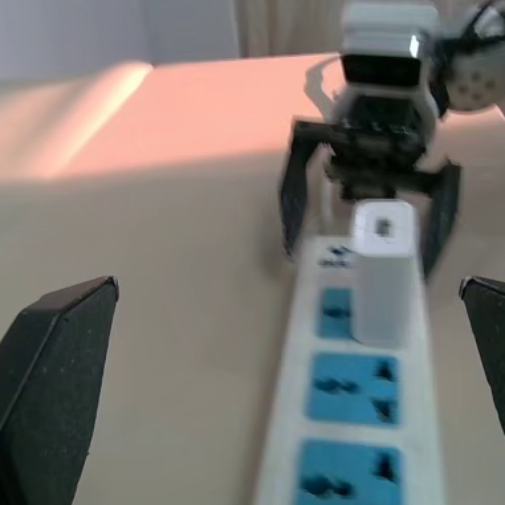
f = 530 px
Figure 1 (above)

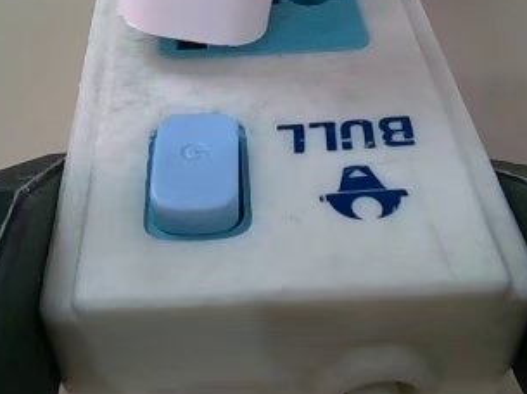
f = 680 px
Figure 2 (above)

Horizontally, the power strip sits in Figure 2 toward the right.
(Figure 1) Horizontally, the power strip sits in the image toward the right.
